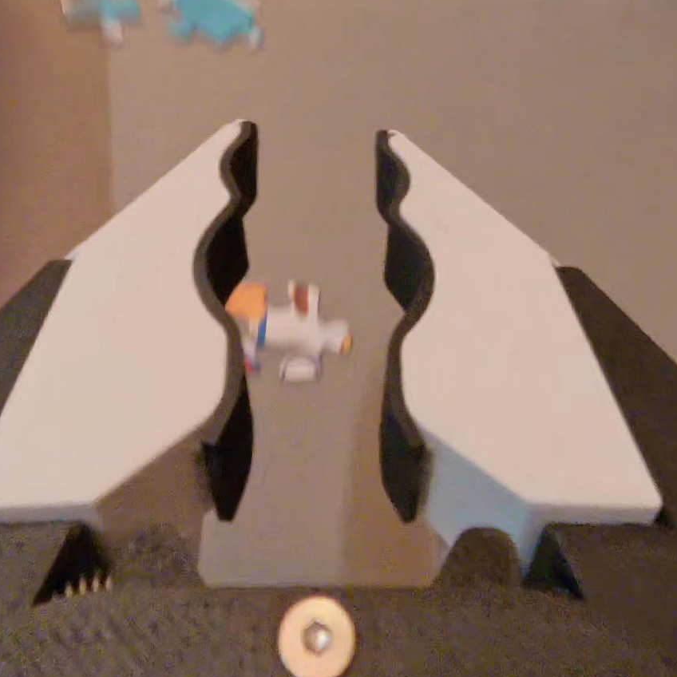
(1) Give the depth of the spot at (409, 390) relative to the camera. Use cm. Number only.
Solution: 7.9
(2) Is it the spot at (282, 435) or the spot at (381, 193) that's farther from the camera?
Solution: spot at (282, 435)
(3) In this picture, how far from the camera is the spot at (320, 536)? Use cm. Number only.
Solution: 23.0
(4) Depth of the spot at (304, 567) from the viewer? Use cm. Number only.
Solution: 22.6
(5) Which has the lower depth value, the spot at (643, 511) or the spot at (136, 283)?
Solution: spot at (643, 511)
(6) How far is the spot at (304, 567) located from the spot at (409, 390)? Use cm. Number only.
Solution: 16.2
